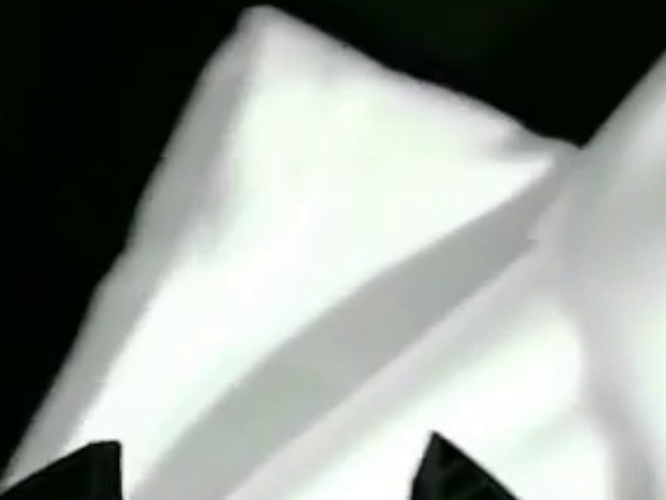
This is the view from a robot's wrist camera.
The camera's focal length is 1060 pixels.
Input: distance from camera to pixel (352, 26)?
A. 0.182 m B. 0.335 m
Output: A
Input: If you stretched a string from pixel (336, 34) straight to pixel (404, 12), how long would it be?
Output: 0.012 m.
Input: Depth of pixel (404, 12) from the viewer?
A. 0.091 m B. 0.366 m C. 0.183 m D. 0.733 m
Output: C
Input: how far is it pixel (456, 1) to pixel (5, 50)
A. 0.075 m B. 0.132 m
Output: A
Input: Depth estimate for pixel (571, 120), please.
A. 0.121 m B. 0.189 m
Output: B
